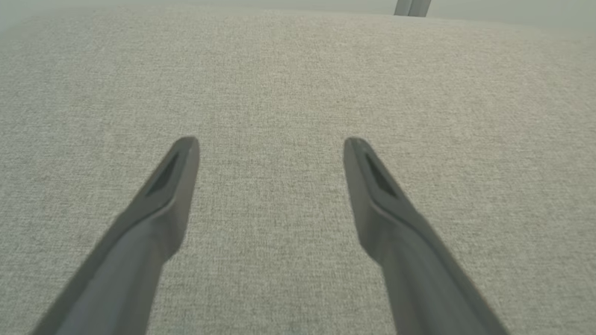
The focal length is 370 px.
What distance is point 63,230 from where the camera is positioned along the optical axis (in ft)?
0.590

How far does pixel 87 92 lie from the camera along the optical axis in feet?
0.851

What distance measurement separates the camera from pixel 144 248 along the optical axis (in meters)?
0.072

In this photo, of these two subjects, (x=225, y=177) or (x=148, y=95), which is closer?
(x=225, y=177)

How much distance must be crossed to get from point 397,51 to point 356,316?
25.7cm

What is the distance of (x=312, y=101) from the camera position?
27.2cm

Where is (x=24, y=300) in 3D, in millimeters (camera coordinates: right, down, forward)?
(-123, 61, 157)

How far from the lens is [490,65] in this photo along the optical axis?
34.1cm

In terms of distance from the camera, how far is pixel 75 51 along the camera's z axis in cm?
30.3

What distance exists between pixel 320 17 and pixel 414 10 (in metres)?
0.442

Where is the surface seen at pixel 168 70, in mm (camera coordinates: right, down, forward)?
(-107, -81, 287)

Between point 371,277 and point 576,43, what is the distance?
41.0 centimetres

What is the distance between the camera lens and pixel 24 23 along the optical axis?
0.363 m

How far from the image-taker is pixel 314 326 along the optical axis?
169 millimetres

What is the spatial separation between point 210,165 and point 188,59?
0.432 feet

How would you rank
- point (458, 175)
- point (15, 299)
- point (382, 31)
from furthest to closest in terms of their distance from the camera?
point (382, 31)
point (458, 175)
point (15, 299)

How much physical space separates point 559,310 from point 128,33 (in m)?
0.381

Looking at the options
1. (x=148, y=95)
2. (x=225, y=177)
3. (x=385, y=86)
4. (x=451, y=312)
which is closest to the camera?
(x=451, y=312)

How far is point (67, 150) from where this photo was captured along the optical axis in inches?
8.54

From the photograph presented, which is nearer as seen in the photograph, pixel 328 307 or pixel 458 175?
pixel 328 307

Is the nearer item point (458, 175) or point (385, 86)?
point (458, 175)

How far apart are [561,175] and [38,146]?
334 mm

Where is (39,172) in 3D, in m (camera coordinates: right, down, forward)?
(-0.154, 0.004, 0.203)
